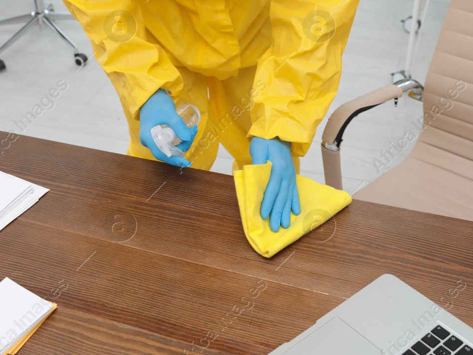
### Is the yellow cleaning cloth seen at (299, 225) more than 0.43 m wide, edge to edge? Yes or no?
no

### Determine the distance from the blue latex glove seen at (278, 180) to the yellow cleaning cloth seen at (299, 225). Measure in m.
0.09

